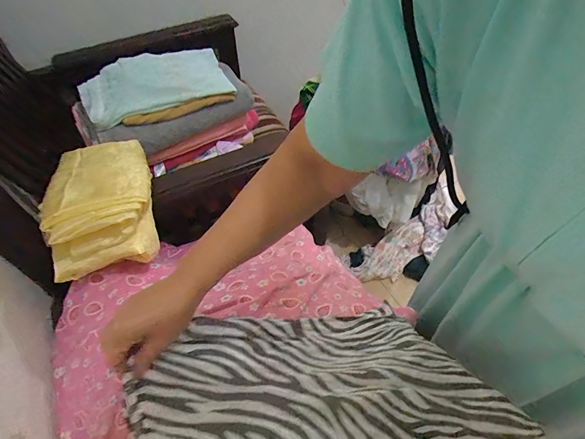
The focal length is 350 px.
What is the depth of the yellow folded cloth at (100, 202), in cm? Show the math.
Edges: (79, 148), (109, 265)
Real size ≈ 20.9 cm
Size in the image = √((109 - 79)² + (265 - 148)²) = 121 px
Distance = focal length × real size / size in the image = 350 × 20.9 / 121 = 60.5 cm
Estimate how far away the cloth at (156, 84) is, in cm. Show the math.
Edges: (84, 108), (219, 61)
Real size ≈ 29.7 cm
Size in the image = √((219 - 84)² + (108 - 61)²) = 143 px
Distance = focal length × real size / size in the image = 350 × 29.7 / 143 = 72.7 cm
